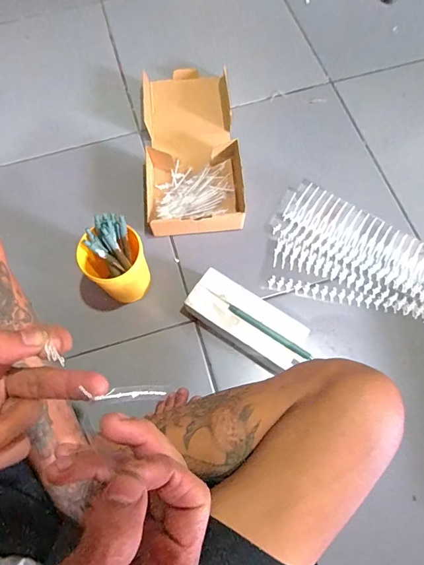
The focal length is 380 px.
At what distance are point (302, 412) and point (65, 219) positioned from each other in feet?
1.705

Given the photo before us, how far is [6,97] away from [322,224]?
2.341 ft

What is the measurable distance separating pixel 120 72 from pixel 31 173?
0.297 metres

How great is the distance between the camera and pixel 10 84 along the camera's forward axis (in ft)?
2.716

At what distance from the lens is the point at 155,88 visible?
0.771m

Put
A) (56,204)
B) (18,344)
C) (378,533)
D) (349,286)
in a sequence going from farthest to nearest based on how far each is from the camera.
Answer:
(56,204), (349,286), (378,533), (18,344)

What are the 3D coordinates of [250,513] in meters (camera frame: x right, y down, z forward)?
(0.038, 0.225, 0.373)

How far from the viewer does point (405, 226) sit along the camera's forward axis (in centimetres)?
65.3

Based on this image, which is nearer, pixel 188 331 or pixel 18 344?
pixel 18 344

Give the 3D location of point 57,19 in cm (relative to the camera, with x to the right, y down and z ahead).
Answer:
(-35.2, -59.8, 87.3)

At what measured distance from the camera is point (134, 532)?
0.169 meters

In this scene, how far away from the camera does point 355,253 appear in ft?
2.104

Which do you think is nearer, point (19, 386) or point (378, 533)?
point (19, 386)

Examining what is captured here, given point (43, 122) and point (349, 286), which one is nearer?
point (349, 286)

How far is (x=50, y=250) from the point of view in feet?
2.171

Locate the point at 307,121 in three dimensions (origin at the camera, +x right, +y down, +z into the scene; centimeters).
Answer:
(18.3, -30.8, 73.5)

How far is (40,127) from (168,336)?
1.751ft

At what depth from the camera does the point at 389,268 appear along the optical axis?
0.629m

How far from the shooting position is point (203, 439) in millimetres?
435

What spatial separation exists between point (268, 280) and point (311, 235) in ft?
0.365

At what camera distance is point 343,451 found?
365mm

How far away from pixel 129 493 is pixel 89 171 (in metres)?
0.649

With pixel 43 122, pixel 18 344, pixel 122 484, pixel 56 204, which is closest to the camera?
pixel 122 484
